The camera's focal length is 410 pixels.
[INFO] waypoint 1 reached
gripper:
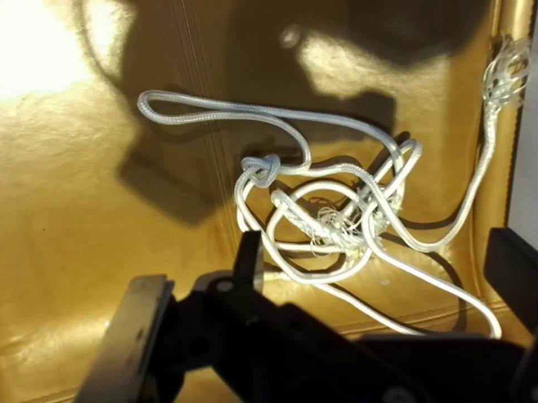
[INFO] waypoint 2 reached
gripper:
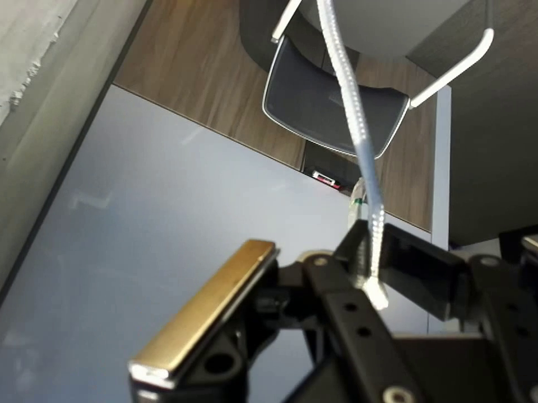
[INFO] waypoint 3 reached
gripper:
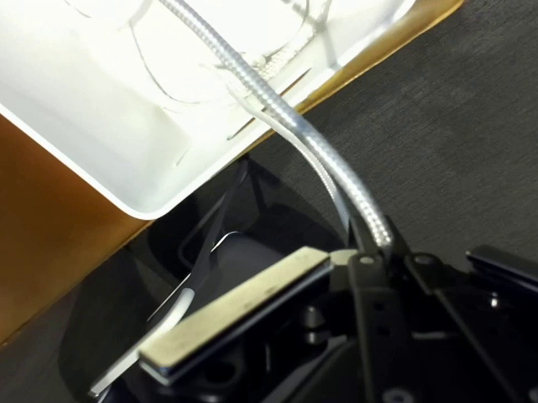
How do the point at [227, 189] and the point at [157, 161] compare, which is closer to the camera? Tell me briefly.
The point at [157, 161], it seems.
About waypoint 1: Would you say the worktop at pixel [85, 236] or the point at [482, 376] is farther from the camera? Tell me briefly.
Looks like the worktop at pixel [85, 236].
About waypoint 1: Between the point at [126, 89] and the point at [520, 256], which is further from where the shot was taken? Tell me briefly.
I think the point at [126, 89].
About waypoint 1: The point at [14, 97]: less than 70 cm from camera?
yes
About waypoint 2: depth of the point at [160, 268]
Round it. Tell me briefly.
I'd say 121 cm.
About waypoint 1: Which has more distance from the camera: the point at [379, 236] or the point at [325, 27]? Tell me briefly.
I think the point at [379, 236].
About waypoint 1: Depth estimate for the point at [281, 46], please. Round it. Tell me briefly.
Close to 28 cm.
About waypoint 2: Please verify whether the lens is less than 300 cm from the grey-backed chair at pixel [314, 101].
yes
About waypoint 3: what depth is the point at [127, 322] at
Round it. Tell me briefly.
Around 143 cm.
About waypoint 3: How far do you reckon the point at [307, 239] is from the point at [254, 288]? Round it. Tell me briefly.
The distance is about 144 cm.
